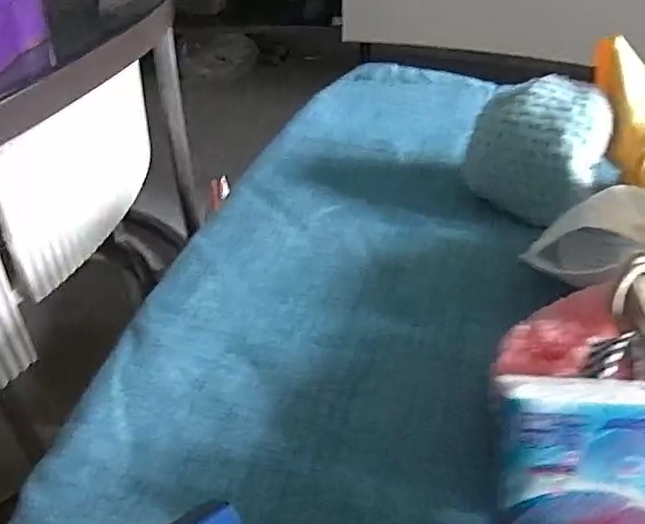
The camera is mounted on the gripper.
I want to know how far the point at [582, 5] is from the camera.
Approx. 1060 millimeters.
The point at [218, 460] to the point at [444, 274], how far?
Approx. 133 millimeters.
Judging by depth only, is the point at [218, 460] nearer to the viewer than the point at [233, 87]? Write 1 for yes and 0 for no.
1
Is it more than 700 millimeters from the camera to the point at [444, 274]? Write 1 for yes and 0 for no.
0
What's the distance from my viewpoint to the point at [621, 474]?
Approx. 140 millimeters.
Is the point at [226, 76] more in the foreground than the point at [564, 56]? Write 1 for yes and 0 for no.
0
